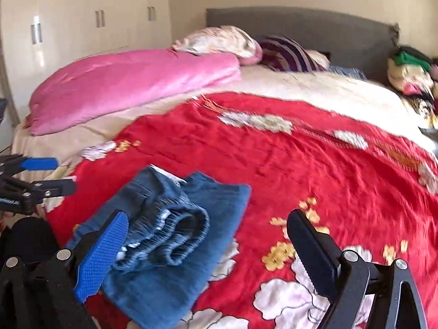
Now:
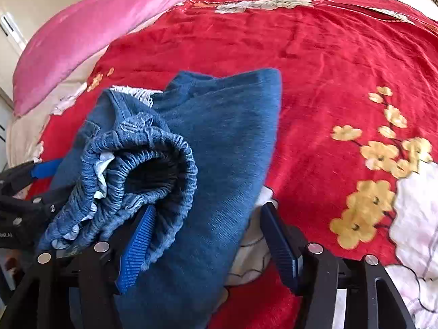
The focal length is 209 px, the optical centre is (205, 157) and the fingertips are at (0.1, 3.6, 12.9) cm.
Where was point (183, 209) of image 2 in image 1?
[196, 243]
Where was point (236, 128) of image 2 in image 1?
[223, 210]
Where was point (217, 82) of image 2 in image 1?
[218, 186]
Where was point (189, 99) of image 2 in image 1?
[201, 190]
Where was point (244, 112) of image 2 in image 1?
[228, 204]
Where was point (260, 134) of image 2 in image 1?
[234, 215]
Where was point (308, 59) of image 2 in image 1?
[270, 177]
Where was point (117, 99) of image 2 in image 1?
[161, 178]
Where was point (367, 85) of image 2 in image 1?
[301, 197]
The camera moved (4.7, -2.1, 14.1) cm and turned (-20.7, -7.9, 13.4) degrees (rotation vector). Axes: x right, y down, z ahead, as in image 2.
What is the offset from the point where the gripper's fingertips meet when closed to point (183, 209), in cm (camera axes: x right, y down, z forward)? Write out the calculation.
In image 1: (196, 243)
Lens distortion: small
With the camera's turn undone = (196, 243) rotated by (20.7, 7.9, -13.4) degrees = (235, 160)
Disparity in x = 235 - 183 = 52 px
Pixels from centre = 235 - 205 = 30 px
Depth = (focal length * move right - pixels from centre * move ahead) / disparity = (209 * 4.7 - 30 * 14.1) / 52 = (982.3 - 423) / 52 = 559.3 / 52 = 10.8 cm
Right of the camera = (x - centre x) * depth / focal length = (183 - 205) * 10.8 / 209 = -1.1 cm
Down from the camera = (y - centre y) * depth / focal length = (209 - 157) * 10.8 / 209 = 2.7 cm
Offset = (right, down, depth) - fingertips = (-1.1, 2.7, 10.8) - (0.1, 3.6, 12.9) = (-1.2, -0.9, -2.1) cm
Between the fingers? maybe
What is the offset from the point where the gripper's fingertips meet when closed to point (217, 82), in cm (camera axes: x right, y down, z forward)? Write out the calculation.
In image 1: (218, 186)
Lens distortion: small
With the camera's turn undone = (218, 186) rotated by (20.7, 7.9, -13.4) degrees = (246, 102)
Disparity in x = 246 - 217 = 29 px
Pixels from centre = 246 - 205 = 41 px
Depth = (focal length * move right - pixels from centre * move ahead) / disparity = (209 * 4.7 - 41 * 14.1) / 29 = (982.3 - 578.1) / 29 = 404.2 / 29 = 13.9 cm
Right of the camera ~ 0.9 cm
Down from the camera ~ -5.2 cm
Offset = (right, down, depth) - fingertips = (0.9, -5.2, 13.9) - (0.1, 3.6, 12.9) = (0.8, -8.8, 1.0) cm
Between the fingers? no
